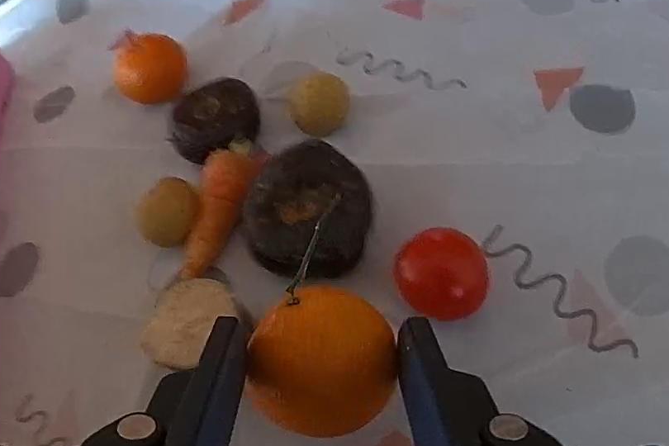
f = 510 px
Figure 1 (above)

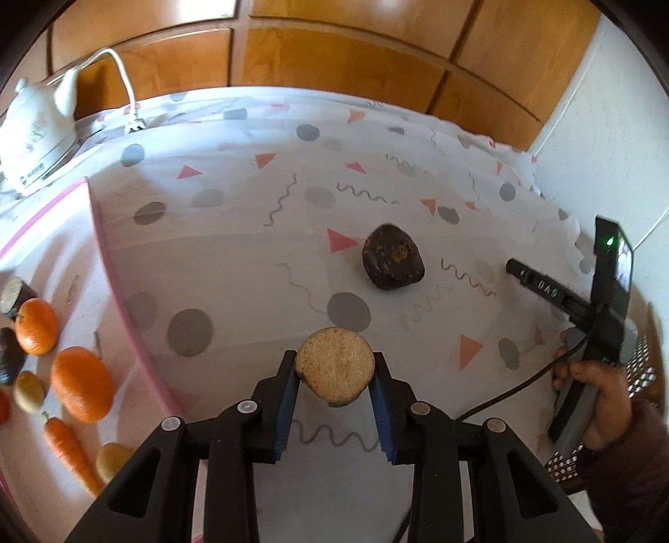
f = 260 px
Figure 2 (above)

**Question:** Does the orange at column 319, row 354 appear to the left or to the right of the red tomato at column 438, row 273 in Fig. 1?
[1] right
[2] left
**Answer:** 2

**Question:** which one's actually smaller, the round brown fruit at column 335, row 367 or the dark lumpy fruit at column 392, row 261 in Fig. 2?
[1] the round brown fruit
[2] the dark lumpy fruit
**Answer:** 1

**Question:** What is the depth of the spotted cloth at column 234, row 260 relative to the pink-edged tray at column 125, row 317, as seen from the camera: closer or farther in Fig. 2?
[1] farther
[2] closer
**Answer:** 1

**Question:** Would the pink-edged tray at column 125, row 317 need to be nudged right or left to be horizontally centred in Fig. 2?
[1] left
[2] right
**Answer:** 2

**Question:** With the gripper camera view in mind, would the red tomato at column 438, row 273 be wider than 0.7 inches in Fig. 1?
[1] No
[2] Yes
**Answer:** 2

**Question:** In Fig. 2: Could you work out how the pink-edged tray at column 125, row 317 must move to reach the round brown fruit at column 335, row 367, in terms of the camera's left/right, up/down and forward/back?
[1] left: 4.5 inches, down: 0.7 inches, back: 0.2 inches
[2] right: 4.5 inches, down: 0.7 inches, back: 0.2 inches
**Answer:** 2

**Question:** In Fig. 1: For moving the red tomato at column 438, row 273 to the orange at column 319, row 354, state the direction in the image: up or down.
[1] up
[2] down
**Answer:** 2

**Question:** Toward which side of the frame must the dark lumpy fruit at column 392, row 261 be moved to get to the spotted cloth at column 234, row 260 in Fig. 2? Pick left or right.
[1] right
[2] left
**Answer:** 2

